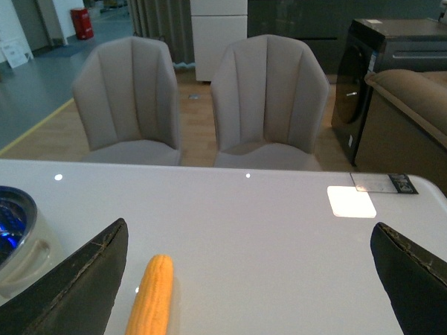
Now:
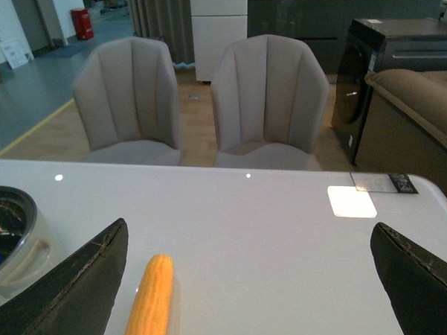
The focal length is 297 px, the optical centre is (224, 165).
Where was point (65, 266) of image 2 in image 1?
on the gripper
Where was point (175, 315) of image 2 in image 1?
[176, 315]
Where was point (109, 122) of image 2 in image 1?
[109, 122]
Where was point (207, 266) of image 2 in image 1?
[207, 266]
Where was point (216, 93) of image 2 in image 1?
[215, 93]
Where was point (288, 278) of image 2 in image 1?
[289, 279]
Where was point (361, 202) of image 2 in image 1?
[360, 202]
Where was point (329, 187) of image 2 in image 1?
[329, 188]
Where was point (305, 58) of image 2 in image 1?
[305, 58]
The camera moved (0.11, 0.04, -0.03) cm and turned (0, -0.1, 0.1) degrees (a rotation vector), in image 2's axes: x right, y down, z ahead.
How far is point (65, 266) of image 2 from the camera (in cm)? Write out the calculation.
Match in image 1: it moves with the camera, so can't triangulate
Depth ≈ 7.5 cm
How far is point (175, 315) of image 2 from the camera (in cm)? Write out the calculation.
Match in image 1: (176, 315)
Lens distortion: small
Without the rotation = (176, 315) rotated by (0, 0.1, -0.1) degrees = (177, 315)
Parallax in x = 177 - 175 = 2 px, too small to triangulate
Depth ≈ 42.0 cm
